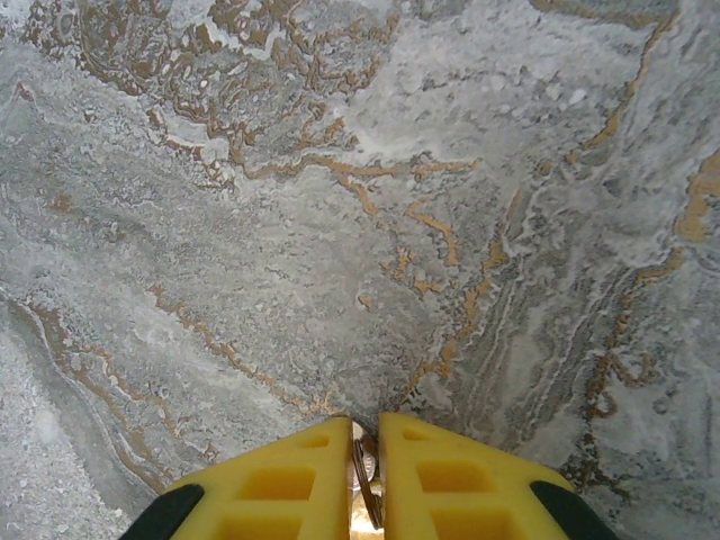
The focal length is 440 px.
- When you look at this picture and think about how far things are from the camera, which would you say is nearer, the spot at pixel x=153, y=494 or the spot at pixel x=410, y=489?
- The spot at pixel x=410, y=489 is nearer.
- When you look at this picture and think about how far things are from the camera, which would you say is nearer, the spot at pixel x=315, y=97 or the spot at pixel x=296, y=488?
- The spot at pixel x=296, y=488 is nearer.
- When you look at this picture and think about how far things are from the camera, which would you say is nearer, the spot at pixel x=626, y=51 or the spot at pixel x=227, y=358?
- The spot at pixel x=626, y=51 is nearer.
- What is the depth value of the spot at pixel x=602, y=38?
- About 0.077 m.
